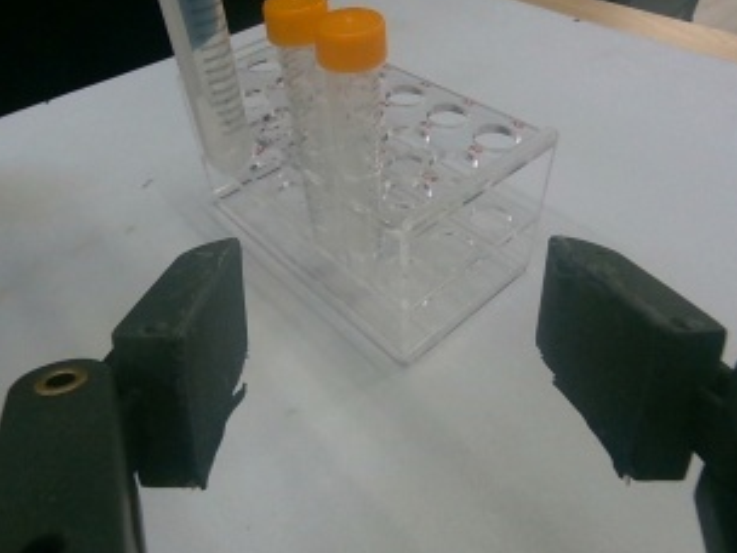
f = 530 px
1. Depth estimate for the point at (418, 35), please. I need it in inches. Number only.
17.0
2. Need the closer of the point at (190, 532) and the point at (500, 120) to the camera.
point at (190, 532)
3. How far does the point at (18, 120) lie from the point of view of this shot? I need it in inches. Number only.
14.6
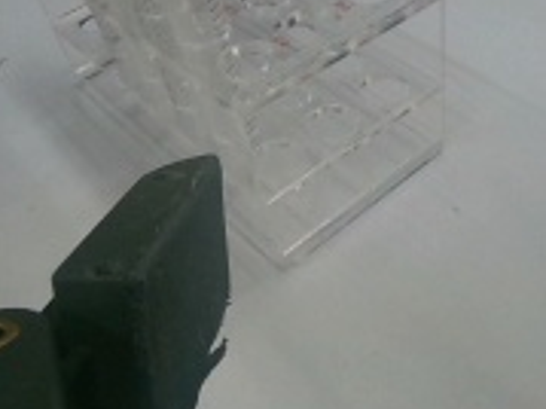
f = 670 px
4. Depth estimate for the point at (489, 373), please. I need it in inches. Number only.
7.4
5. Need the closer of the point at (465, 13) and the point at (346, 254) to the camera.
point at (346, 254)
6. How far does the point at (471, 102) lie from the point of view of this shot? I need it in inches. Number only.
10.5
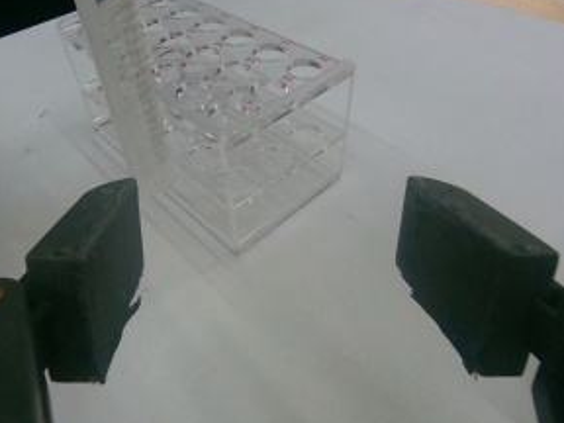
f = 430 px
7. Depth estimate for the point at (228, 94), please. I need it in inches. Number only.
7.6
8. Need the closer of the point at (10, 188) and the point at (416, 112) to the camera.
point at (10, 188)
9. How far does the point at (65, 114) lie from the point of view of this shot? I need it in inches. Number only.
11.7
